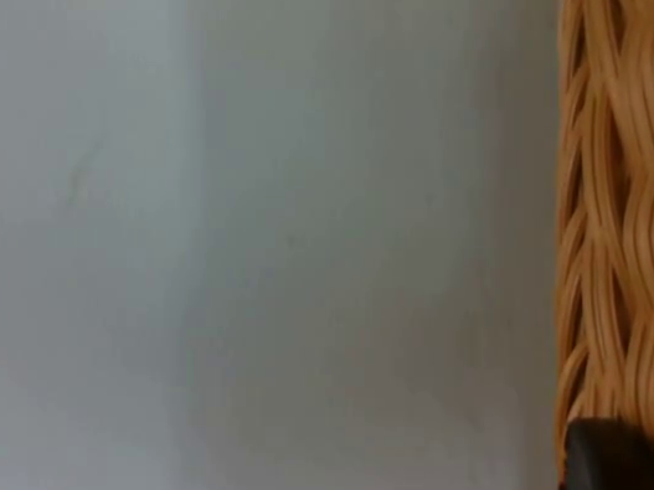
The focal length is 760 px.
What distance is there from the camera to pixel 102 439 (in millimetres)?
154

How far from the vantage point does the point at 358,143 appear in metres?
0.180

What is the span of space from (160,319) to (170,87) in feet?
0.165

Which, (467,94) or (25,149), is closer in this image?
(25,149)

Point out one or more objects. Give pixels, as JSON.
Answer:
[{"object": "woven side wall", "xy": [643, 200]}]

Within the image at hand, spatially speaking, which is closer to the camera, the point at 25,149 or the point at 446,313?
the point at 25,149

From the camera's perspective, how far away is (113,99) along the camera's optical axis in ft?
0.535

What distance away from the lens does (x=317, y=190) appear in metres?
0.175

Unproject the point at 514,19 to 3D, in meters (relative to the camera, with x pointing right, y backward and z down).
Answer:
(0.048, -0.198, -0.058)

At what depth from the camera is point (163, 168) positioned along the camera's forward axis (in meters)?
0.165

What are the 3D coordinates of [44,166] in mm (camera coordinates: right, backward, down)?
(-57, -157, -16)

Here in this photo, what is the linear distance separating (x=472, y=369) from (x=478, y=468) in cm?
2.3

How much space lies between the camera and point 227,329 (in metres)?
0.165

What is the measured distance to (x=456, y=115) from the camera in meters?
0.189

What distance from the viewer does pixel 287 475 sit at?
6.50 inches

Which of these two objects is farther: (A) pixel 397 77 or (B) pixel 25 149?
(A) pixel 397 77

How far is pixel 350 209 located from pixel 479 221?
0.111ft
